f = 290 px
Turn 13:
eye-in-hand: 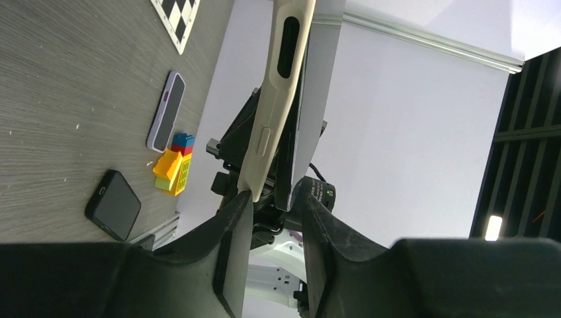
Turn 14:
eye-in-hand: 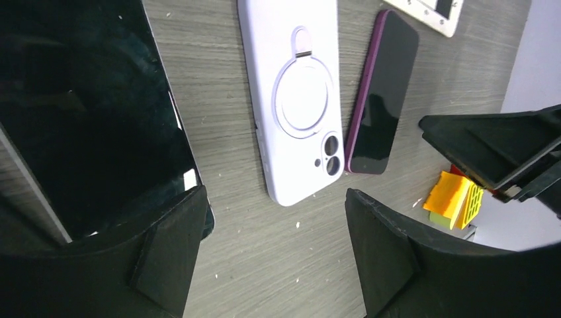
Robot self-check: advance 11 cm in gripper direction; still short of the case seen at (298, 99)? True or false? False.
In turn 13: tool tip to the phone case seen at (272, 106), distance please Roughly 5.8 cm.
